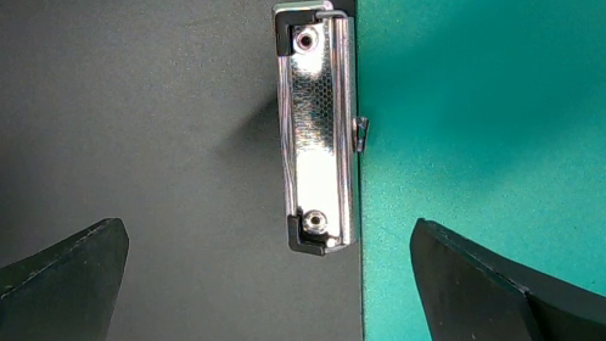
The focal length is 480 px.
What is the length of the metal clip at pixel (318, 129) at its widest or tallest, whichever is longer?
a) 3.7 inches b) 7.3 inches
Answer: a) 3.7 inches
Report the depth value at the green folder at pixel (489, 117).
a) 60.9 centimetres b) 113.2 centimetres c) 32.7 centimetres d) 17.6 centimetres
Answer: d) 17.6 centimetres
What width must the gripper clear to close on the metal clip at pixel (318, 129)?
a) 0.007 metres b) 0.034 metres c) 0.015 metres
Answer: b) 0.034 metres
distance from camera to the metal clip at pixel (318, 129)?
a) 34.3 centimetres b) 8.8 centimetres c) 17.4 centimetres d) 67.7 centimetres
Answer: c) 17.4 centimetres
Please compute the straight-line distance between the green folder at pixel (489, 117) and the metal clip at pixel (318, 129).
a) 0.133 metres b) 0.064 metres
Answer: b) 0.064 metres
